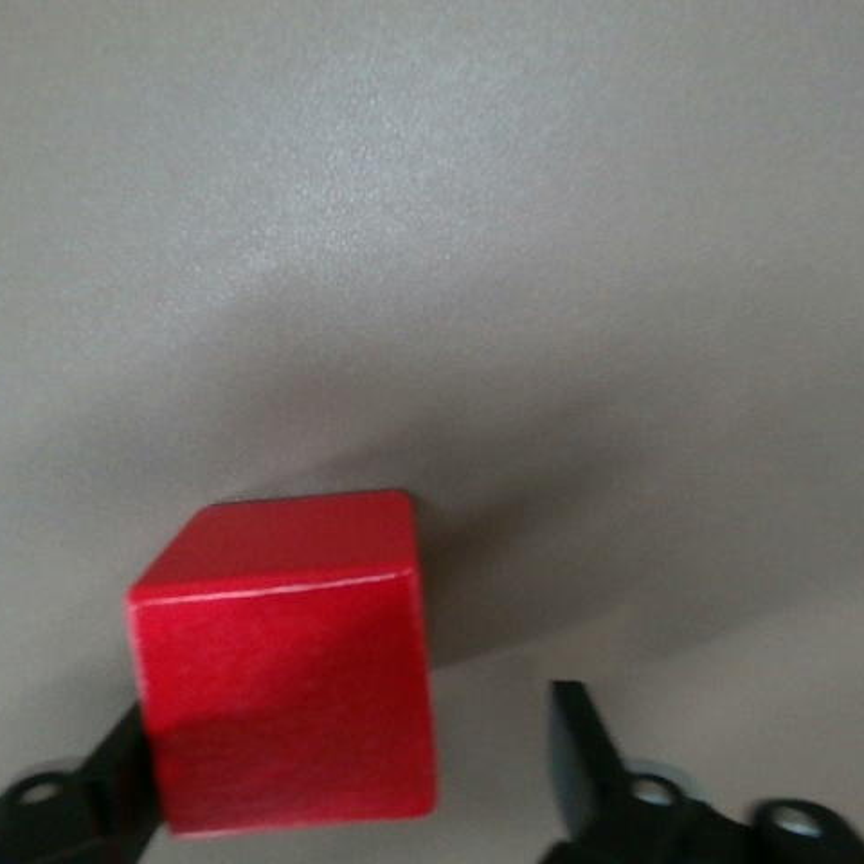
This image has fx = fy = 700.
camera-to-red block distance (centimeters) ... 11.7
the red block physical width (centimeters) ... 4.9
